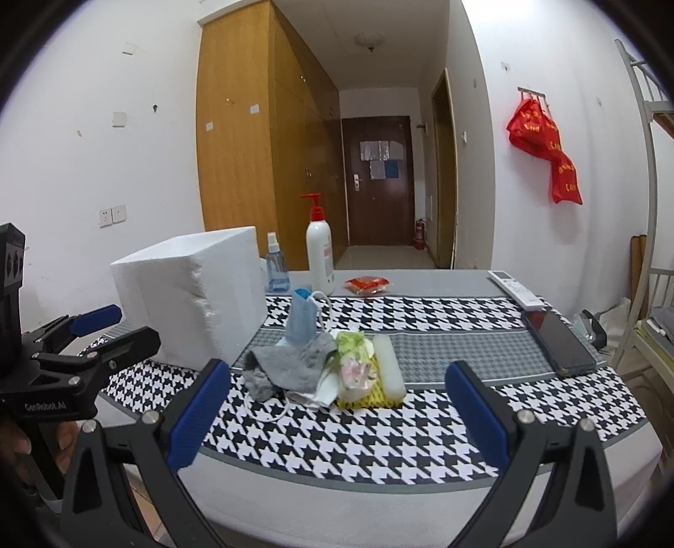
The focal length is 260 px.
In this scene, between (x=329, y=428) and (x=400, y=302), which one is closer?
(x=329, y=428)

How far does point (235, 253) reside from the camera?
1.087ft

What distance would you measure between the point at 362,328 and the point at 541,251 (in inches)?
55.53

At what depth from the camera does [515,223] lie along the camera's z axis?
3.761ft

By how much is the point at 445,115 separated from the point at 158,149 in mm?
2651

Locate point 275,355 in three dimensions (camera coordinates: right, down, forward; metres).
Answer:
(-0.072, 0.080, 0.285)

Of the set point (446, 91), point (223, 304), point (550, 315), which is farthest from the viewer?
point (446, 91)

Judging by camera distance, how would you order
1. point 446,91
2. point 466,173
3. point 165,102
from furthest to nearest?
point 446,91 → point 466,173 → point 165,102

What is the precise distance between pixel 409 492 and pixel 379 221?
3.957m

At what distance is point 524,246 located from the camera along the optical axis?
1.175 metres

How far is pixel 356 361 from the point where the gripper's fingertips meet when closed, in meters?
0.122

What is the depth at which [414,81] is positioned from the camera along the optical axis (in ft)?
9.011

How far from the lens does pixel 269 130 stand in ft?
4.342

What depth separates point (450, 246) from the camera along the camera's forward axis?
2.706 m

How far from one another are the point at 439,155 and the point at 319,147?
1.283 meters

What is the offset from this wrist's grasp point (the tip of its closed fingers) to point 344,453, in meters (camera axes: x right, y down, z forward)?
(0.005, 0.110, 0.064)

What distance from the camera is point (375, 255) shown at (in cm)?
350.7

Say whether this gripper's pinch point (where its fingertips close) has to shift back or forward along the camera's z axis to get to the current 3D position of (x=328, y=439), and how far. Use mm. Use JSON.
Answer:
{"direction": "forward", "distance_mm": 79}

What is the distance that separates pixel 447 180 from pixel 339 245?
165.2 centimetres

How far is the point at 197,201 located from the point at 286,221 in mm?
663

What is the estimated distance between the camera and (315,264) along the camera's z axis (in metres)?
0.481

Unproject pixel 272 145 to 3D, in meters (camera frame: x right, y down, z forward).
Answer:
(-0.400, -0.867, 1.384)

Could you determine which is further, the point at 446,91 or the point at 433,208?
the point at 433,208

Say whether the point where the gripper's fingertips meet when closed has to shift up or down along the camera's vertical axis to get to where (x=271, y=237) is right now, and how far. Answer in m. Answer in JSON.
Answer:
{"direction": "up", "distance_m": 0.138}

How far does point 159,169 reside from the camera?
113.9cm

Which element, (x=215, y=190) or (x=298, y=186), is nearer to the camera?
(x=215, y=190)

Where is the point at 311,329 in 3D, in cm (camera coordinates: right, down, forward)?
(-3.3, 5.6, 32.9)
